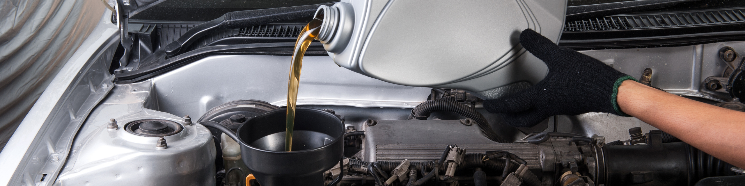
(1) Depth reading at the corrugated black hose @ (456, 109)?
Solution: 792mm
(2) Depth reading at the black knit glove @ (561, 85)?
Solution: 599mm
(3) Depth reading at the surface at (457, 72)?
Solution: 624mm
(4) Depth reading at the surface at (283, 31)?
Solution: 881mm
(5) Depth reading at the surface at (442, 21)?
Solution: 582mm
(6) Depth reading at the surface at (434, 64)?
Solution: 608mm
